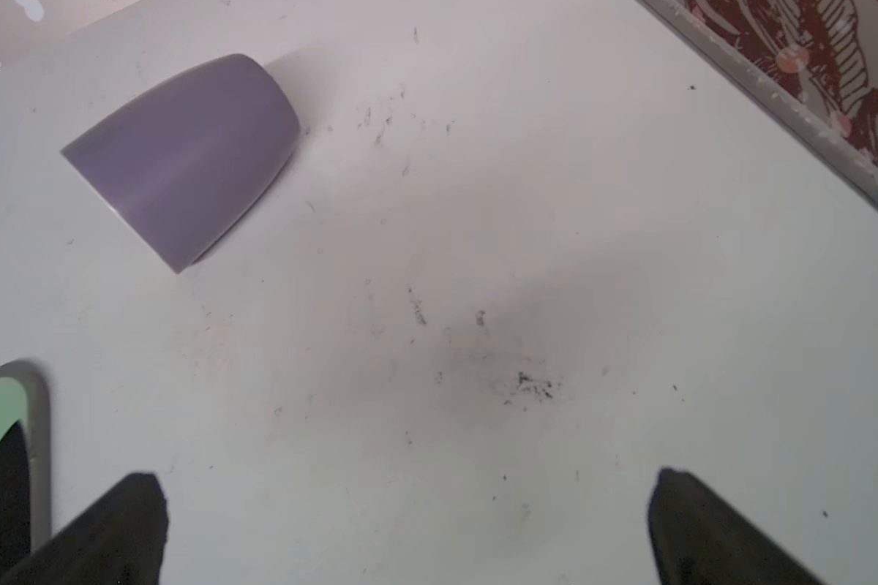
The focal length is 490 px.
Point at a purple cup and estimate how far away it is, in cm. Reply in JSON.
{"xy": [187, 153], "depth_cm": 25.4}
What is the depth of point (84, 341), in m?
0.291
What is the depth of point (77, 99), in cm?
42.3
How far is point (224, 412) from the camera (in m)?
0.251
